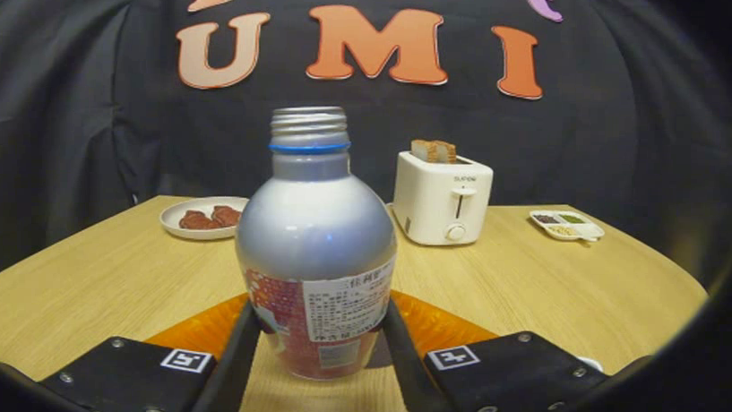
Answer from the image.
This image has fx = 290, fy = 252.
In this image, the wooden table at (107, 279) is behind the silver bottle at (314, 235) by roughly 178 mm.
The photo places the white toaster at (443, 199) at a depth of 474 mm.
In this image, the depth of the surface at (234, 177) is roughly 878 mm.
